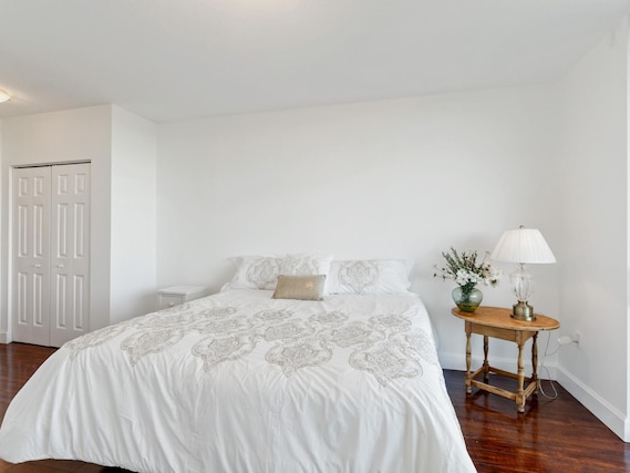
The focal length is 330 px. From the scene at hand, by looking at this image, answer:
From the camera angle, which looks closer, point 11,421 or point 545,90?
point 11,421

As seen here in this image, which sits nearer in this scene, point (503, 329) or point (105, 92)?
point (503, 329)

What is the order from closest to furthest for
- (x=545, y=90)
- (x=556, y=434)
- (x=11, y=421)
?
(x=11, y=421), (x=556, y=434), (x=545, y=90)

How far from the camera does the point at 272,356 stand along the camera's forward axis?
1.56 metres

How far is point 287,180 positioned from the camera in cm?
359

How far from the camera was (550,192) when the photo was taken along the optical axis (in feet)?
9.39

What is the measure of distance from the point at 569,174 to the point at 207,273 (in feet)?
12.0

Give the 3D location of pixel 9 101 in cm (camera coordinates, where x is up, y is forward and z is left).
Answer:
(134, 338, 302)

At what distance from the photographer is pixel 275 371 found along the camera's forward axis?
1440mm

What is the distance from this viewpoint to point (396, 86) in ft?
9.83

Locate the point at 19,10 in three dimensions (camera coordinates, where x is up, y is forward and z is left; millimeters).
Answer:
(1354, 2046, 1770)

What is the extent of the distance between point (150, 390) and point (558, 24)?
314cm

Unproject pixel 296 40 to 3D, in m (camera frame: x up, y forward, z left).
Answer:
(1.35, 2.31, 0.13)

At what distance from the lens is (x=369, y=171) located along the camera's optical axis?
10.9ft

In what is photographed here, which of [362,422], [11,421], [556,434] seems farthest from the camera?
[556,434]

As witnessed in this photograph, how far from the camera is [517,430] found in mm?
2084

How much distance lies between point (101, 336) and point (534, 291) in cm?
324

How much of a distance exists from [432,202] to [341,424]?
7.78 feet

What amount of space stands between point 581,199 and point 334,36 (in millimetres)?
2211

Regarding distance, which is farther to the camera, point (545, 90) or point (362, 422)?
point (545, 90)

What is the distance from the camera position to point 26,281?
12.7ft

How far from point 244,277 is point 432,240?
1854mm

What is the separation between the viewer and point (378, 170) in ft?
10.9
